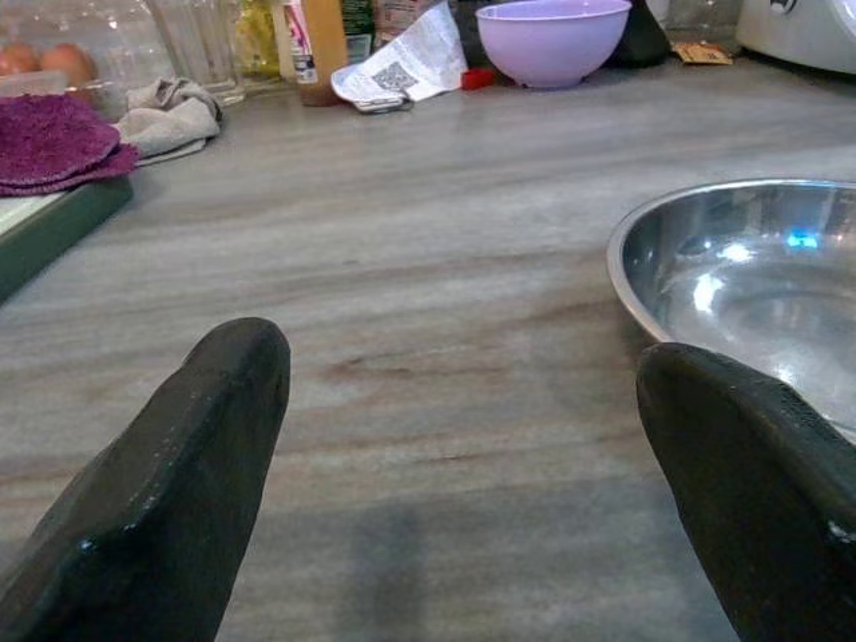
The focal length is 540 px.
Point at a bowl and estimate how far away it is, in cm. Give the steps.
Location: (545, 43)
Edge pixels: (483, 44), (617, 44)
Span in pixels = 617 − 483 = 134 px
Real span ≈ 11.8 cm
Depth = focal length × real span ÷ span in pixels = 540 × 11.8 ÷ 134 = 47.6 cm
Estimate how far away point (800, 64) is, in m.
0.491
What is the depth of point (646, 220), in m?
0.204
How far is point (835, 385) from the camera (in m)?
0.162
